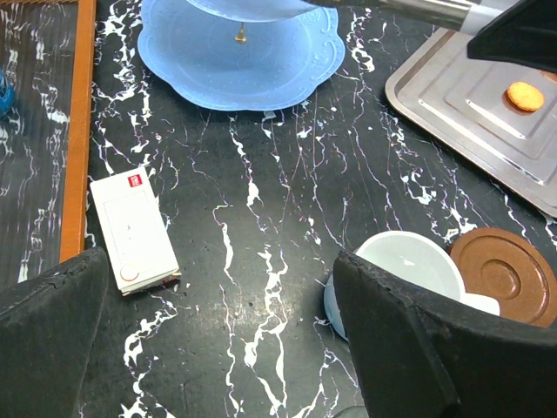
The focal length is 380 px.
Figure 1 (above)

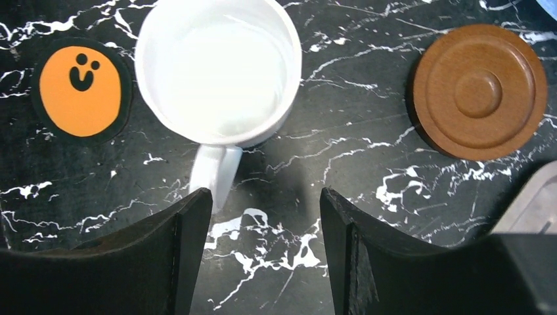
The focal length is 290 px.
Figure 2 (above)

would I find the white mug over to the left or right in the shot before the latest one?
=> Right
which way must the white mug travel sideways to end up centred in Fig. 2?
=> Right
